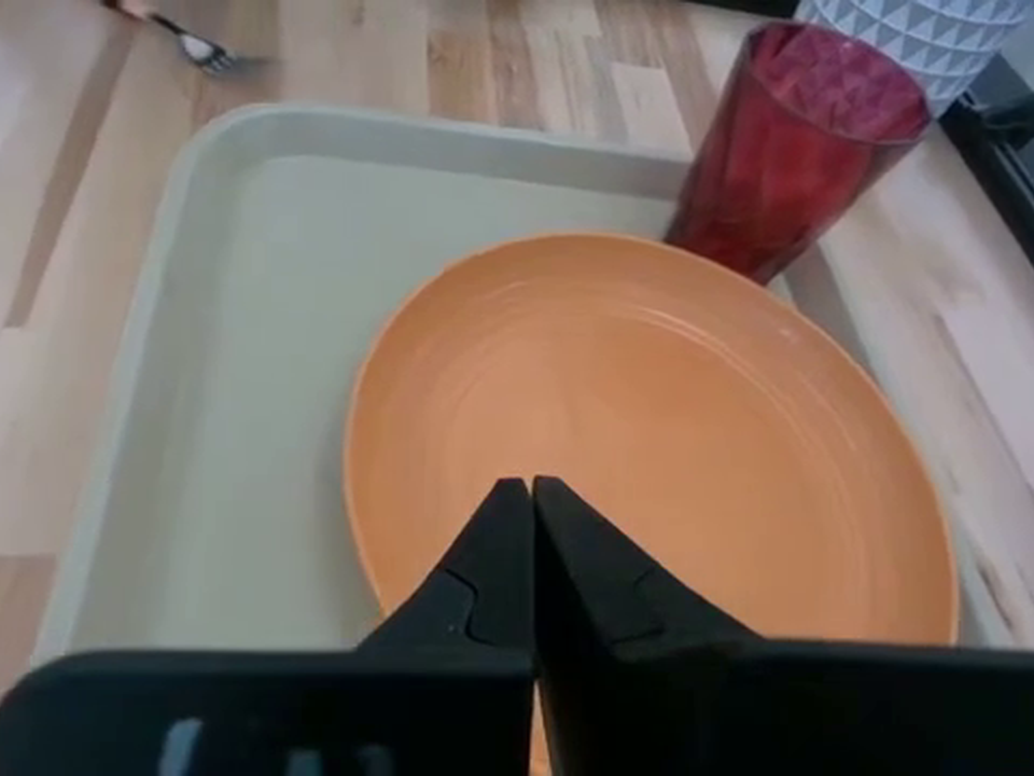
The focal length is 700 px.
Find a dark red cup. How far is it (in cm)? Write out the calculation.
Pixel: (795, 169)
Edge pixels: (716, 120), (866, 186)
Apparent size = √((866 − 716)² + (186 − 120)²) = 164 px
True size ≈ 7.3 cm
Distance from the camera = focal length × true size / apparent size = 700 × 7.3 / 164 = 31.2 cm
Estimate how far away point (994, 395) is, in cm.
37.9
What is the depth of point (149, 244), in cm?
30.6
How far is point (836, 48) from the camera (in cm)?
32.7
